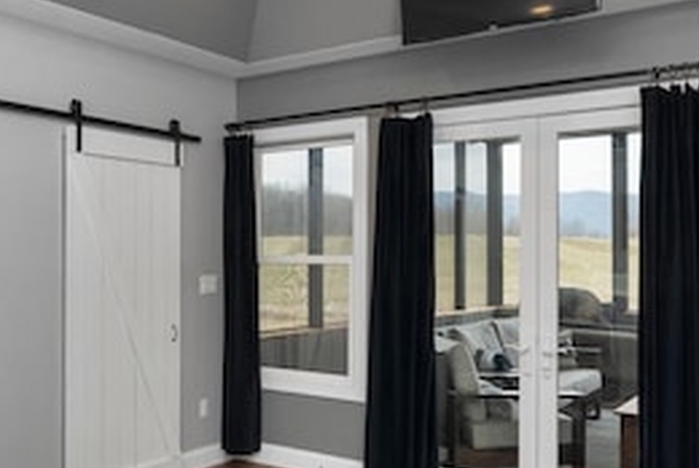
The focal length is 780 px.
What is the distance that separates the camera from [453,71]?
4693mm

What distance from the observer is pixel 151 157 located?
458 centimetres

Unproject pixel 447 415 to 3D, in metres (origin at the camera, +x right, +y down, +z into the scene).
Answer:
(0.53, 1.06, 4.74)

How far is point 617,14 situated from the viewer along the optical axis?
4288 millimetres

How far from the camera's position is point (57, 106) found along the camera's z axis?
157 inches

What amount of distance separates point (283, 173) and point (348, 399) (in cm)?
152

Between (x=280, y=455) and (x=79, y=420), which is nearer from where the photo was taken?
(x=79, y=420)

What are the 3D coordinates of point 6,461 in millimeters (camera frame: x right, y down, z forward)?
(-1709, 1141, 3623)

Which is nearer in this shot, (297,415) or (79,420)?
(79,420)

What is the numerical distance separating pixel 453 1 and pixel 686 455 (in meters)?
2.41

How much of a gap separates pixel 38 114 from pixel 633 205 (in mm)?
3017

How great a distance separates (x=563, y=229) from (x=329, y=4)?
68.4 inches

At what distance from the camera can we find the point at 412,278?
4659 mm

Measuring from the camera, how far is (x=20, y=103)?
3751 millimetres

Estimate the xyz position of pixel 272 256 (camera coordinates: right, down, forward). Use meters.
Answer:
(-0.53, 0.16, 5.23)

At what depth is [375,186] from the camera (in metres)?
4.84

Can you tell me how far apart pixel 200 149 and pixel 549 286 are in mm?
2240

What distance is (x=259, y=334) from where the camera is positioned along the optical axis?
5171 millimetres

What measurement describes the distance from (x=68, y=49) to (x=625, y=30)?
9.24 feet

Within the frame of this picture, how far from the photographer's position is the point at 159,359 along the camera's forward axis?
4.63 meters
